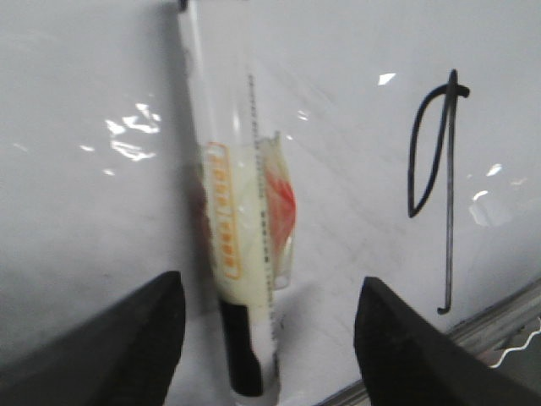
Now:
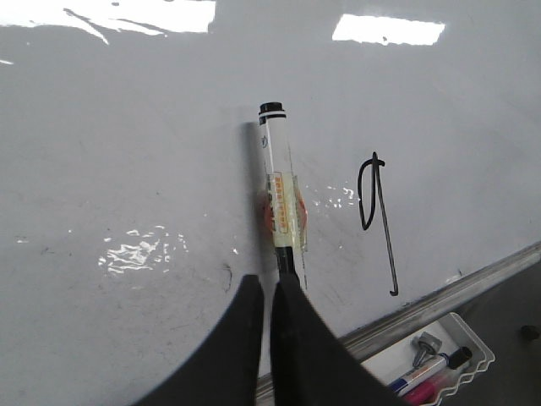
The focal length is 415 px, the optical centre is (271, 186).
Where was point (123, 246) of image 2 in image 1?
out of view
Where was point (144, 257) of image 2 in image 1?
out of view
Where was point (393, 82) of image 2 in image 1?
out of view
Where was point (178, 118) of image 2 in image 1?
out of view
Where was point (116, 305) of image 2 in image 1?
out of view
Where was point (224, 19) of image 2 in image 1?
out of view
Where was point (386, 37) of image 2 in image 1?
out of view
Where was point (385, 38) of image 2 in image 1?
out of view
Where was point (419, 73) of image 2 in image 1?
out of view
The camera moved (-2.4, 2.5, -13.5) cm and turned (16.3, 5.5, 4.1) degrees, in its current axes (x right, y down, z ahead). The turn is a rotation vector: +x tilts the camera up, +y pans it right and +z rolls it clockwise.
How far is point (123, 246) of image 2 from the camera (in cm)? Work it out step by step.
Match in image 1: out of view, so can't triangulate
Depth: about 20.1 cm
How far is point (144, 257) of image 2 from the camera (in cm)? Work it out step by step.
Match in image 1: out of view, so can't triangulate
Depth: about 20.6 cm
